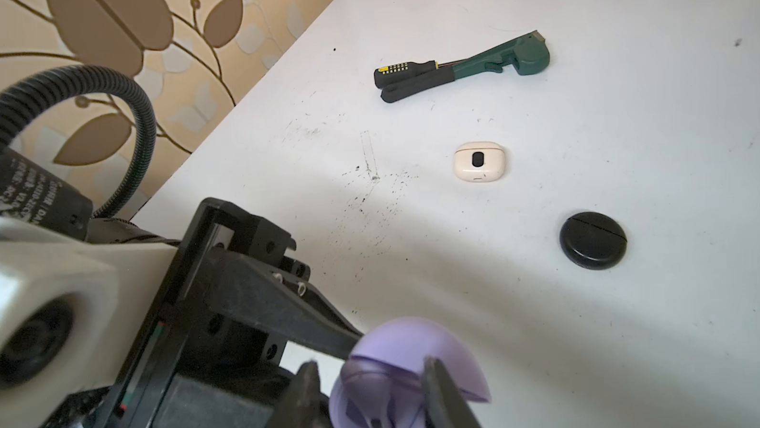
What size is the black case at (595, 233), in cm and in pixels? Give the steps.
True size ≈ 4.8 cm
Endpoints: (580, 266), (605, 215)
Apparent size = √((605 − 580)² + (266 − 215)²) = 57 px
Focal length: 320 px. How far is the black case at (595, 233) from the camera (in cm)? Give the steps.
Depth = focal length × true size / apparent size = 320 × 4.8 / 57 = 26.9 cm
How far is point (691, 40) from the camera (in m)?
0.379
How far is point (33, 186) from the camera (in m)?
0.139
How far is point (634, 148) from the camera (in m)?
0.330
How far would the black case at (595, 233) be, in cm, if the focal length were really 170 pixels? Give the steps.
Depth = focal length × true size / apparent size = 170 × 4.8 / 57 = 14.3 cm
